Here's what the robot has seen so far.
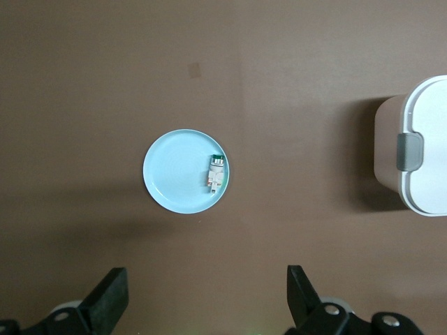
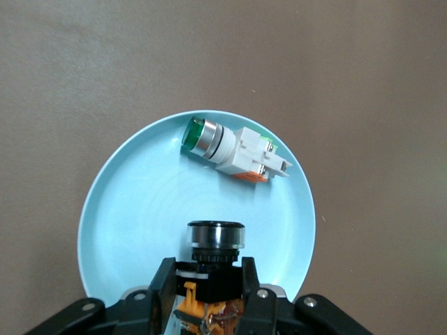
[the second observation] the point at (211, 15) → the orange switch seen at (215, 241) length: 186 mm
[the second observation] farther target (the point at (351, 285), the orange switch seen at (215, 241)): the point at (351, 285)
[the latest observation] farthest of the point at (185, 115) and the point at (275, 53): the point at (275, 53)
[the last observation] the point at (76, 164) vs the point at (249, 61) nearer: the point at (76, 164)
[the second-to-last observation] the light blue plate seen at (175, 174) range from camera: 594 mm
